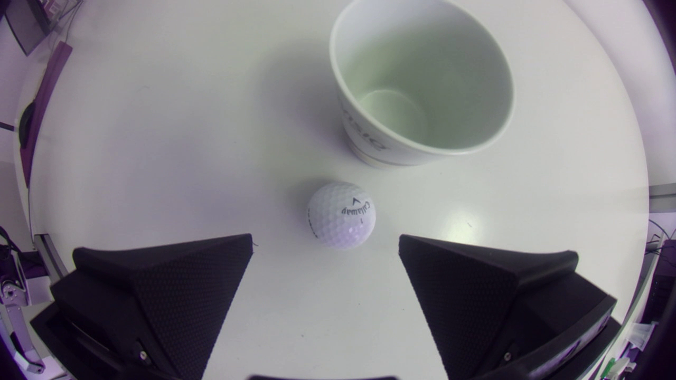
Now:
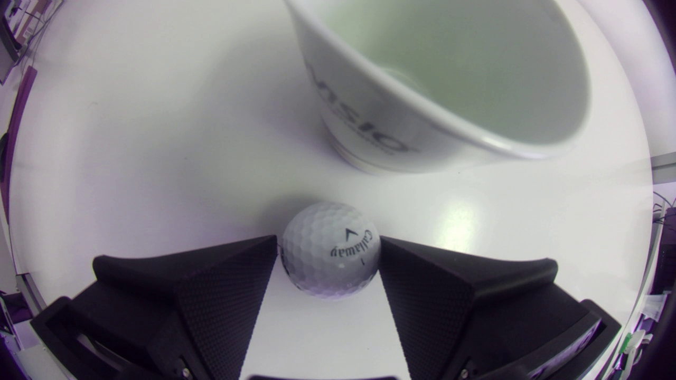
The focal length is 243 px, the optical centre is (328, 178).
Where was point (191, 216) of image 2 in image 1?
[229, 187]
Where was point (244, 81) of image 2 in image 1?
[282, 87]
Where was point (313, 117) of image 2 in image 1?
[334, 122]
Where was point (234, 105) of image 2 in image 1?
[273, 105]
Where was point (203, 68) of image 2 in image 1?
[248, 71]
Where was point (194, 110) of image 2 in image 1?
[239, 104]
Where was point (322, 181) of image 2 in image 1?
[335, 170]
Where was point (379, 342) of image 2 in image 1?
[365, 305]
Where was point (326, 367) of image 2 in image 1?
[320, 323]
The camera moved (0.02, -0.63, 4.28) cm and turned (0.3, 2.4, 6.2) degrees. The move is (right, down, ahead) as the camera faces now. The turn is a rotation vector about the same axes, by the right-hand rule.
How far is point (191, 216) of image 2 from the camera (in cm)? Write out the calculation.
Match in image 1: (229, 187)
Lens distortion: too large to triangulate
Depth ≈ 12.4 cm
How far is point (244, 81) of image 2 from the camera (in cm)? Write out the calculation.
Match in image 1: (282, 87)
Lens distortion: too large to triangulate
Depth ≈ 13.2 cm
